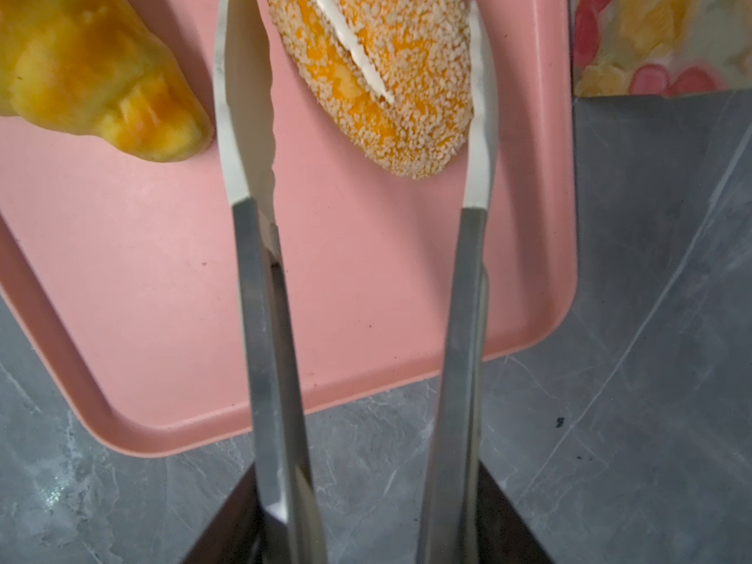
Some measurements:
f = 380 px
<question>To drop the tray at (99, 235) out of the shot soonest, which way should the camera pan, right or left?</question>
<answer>Right.</answer>
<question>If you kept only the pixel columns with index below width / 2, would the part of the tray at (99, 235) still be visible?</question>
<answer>Yes.</answer>
